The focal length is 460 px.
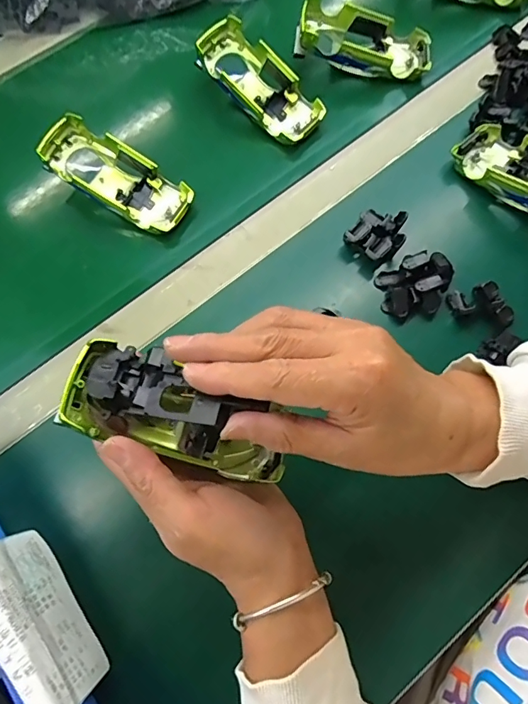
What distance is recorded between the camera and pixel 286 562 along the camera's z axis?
0.802ft

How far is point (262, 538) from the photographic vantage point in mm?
240

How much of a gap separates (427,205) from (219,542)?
0.344 m

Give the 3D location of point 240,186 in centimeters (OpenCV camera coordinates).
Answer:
(-2.3, -15.9, 44.2)

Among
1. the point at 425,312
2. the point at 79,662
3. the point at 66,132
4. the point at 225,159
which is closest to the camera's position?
the point at 79,662

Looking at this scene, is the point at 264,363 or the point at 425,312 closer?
the point at 264,363

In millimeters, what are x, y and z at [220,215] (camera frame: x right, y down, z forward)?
(-40, -128, 431)

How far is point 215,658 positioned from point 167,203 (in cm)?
36.5

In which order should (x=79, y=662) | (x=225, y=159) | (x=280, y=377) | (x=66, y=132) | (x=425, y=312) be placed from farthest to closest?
(x=225, y=159) > (x=66, y=132) > (x=425, y=312) > (x=79, y=662) > (x=280, y=377)

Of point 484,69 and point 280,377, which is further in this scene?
point 484,69

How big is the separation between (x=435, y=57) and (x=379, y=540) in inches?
19.36

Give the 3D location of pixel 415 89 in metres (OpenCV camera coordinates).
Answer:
(0.154, -0.268, 0.470)

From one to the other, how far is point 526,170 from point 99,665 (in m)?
0.496

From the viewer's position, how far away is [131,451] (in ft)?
0.773

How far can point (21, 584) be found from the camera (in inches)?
10.69

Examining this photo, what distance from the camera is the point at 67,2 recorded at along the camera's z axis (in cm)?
49.0

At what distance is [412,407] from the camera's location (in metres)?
0.213

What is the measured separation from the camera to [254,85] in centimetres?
46.1

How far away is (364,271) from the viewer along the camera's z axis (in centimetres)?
40.4

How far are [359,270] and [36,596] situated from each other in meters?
0.335

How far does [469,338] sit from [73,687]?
0.351 m

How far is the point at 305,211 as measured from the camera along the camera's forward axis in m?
0.410

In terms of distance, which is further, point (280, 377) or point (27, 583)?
point (27, 583)
